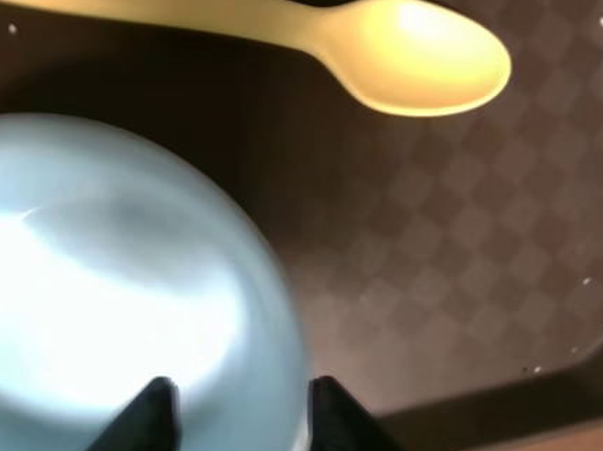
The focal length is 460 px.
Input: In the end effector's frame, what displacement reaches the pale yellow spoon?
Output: 5.5 cm right, 6.0 cm up and 7.5 cm forward to get there.
